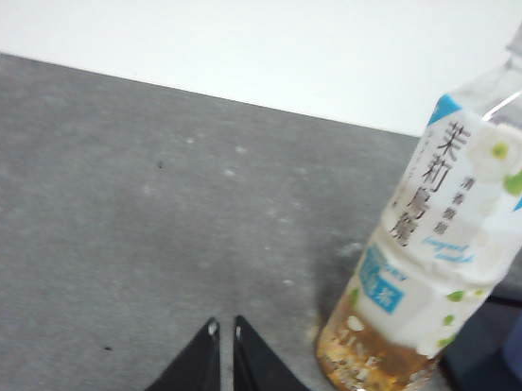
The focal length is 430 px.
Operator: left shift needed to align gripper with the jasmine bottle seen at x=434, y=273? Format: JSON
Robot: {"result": false}
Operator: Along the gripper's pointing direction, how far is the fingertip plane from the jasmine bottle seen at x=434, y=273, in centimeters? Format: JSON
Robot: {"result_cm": 7.4}
